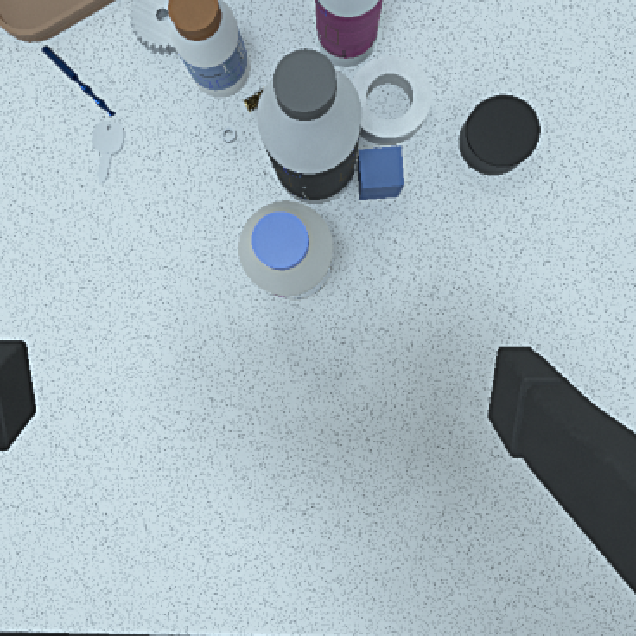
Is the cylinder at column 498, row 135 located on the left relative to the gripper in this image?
no
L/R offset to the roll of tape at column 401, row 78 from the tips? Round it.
right 3 in
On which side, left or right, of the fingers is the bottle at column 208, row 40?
left
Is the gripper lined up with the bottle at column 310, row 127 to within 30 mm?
no
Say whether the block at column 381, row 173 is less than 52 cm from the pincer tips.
yes
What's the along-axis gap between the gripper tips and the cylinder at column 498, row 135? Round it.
11 in
